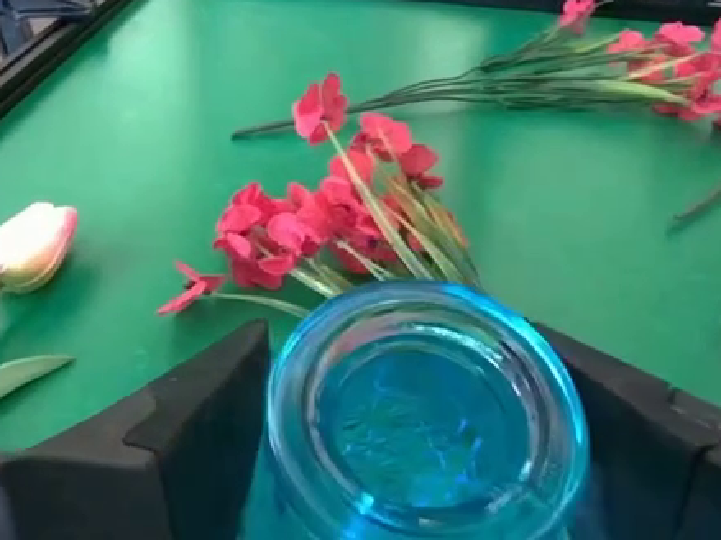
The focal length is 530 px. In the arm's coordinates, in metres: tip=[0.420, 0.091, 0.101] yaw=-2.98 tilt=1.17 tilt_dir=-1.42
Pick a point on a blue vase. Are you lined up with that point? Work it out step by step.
Blue vase: at (426, 439)
Going straight down, the gripper lands at: (369, 529)
Error right in the picture ≈ 0.003 m
Error up in the picture ≈ -0.028 m (measured parallel to the ground, though from here the point appears above the landing spot)
Picture right, in the arm's axes = (cos(yaw), sin(yaw)) = (cos(-2.98), sin(-2.98)) = (-0.987, -0.161)
Picture up, in the arm's axes = (-sin(yaw), cos(yaw)) = (0.161, -0.987)
Move = error right × picture right + error up × picture up = 0.003 × (-0.987, -0.161) + (-0.028) × (0.161, -0.987) = (-0.007, 0.027) m
Goal = tip + move = (0.420, 0.091) + (-0.007, 0.027) = (0.413, 0.118) m
Distance to move = √((-0.007)² + 0.027²) = 0.028 m
Lined up (within 0.02 m)? 0.028 ≥ 0.02, so no
